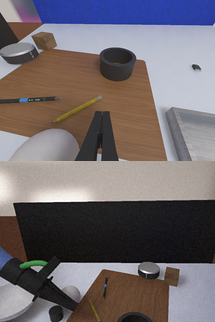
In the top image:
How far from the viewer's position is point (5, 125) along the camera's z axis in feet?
0.487

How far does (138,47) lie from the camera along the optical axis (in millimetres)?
381

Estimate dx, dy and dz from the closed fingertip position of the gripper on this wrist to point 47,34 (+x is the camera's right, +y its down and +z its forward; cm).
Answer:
(-20.8, -21.2, 20.4)

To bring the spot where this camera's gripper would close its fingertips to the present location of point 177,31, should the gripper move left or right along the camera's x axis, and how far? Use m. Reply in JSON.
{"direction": "right", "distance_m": 0.455}

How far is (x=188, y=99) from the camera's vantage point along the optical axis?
0.202 metres

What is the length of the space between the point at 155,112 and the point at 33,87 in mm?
274

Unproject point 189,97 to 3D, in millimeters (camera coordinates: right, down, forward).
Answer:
(192, 40, 205)

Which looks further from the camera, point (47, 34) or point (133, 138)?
point (47, 34)

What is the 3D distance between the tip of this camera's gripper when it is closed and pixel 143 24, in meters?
0.755

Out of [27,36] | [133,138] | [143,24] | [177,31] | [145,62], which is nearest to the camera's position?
[133,138]

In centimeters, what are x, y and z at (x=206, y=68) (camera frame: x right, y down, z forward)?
(32.4, -3.9, 29.0)

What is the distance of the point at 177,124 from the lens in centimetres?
14.0

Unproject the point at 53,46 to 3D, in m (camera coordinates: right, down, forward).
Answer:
(-0.209, -0.132, 0.344)

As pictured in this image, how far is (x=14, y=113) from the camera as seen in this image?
16.4cm

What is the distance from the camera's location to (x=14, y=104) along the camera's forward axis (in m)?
0.175

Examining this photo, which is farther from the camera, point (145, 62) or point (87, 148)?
point (145, 62)

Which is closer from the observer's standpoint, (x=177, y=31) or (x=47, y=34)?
(x=47, y=34)

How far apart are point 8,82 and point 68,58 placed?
6.34 inches

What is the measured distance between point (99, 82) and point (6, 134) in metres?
0.184

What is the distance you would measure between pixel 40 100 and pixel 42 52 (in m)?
0.225

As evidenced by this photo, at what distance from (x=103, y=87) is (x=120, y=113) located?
7.2 cm

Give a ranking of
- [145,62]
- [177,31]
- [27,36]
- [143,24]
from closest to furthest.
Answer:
[145,62]
[27,36]
[177,31]
[143,24]

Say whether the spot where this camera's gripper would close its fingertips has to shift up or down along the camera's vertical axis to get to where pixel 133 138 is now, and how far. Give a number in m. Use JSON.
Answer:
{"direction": "down", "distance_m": 0.047}

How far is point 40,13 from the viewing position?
0.538 m

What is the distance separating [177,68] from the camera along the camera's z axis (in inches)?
11.17

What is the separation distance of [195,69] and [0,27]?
3.222ft

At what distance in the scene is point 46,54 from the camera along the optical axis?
1.021 ft
